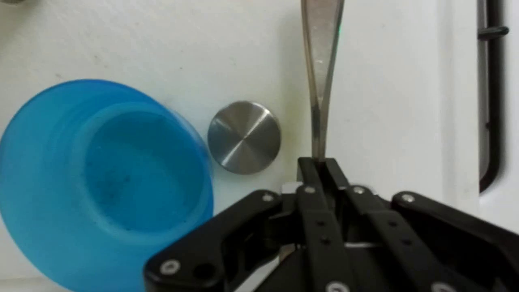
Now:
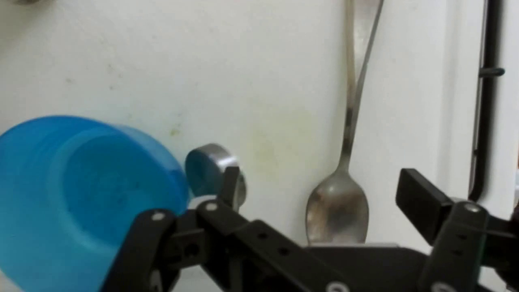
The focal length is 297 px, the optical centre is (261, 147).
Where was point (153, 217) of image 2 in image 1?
on the gripper
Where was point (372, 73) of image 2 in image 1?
[361, 41]
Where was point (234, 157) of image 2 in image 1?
hidden
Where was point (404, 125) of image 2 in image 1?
[401, 93]
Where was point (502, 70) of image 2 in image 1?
[506, 29]
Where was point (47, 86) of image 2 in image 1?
[39, 82]
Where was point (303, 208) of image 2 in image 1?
hidden
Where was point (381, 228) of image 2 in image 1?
hidden
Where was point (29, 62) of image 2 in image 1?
[21, 60]
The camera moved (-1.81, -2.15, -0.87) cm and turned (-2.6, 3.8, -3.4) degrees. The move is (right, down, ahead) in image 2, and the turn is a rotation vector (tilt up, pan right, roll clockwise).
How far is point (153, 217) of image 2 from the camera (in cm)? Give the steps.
Same point in image 1: it moves with the camera, so can't triangulate
Depth by eye ~ 10.6 cm
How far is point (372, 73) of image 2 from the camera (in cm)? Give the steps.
Same point in image 1: (361, 41)
Lens distortion: small
Corrected for the turn = (361, 41) rotated by (2.6, -3.8, 3.4) degrees = (347, 33)
Parallax in y = 33 - 73 = -40 px
Pixels from centre = 33 - 147 = -114 px
Depth = (focal length * move down - pixels from centre * move ahead) / parallax = (297 * (-2.15) - (-114) * (-0.87)) / (-40) = (-638.55 - 99.18) / (-40) = -737.73 / (-40) = 18.4 cm
